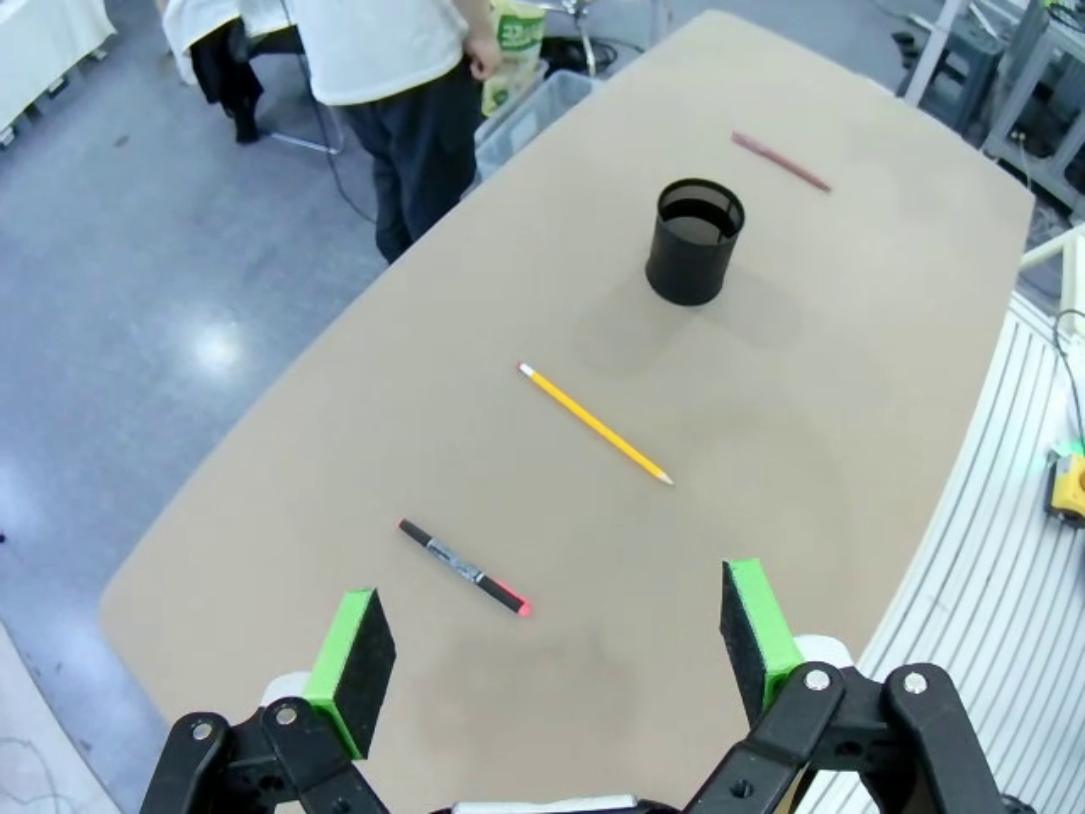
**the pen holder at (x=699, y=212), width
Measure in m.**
roughly 0.072 m

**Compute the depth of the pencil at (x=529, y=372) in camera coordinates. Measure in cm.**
roughly 58.1 cm

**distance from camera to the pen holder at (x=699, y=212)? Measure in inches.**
roughly 22.7 in

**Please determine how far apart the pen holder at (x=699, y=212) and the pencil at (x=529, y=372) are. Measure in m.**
roughly 0.232 m

